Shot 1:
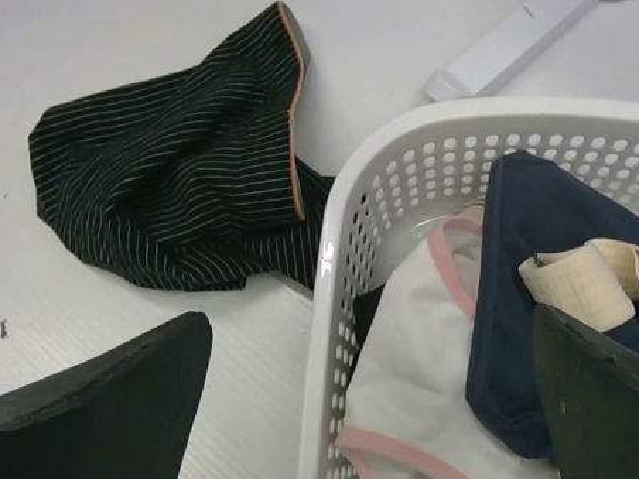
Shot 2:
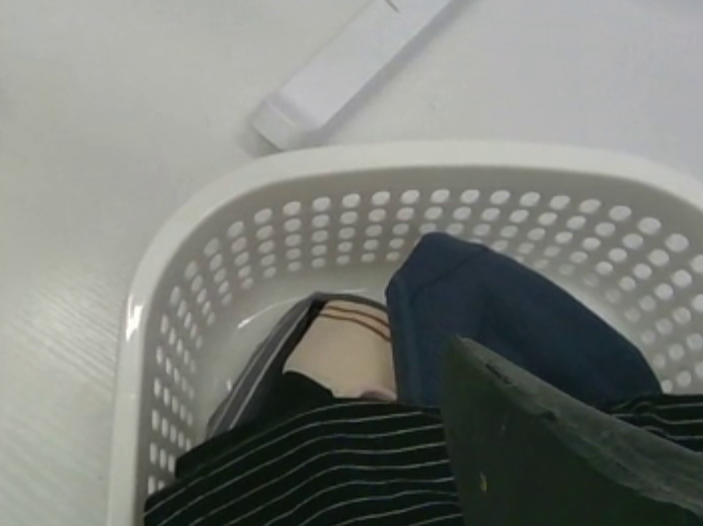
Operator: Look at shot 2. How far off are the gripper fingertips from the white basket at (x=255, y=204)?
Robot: about 15.4 cm
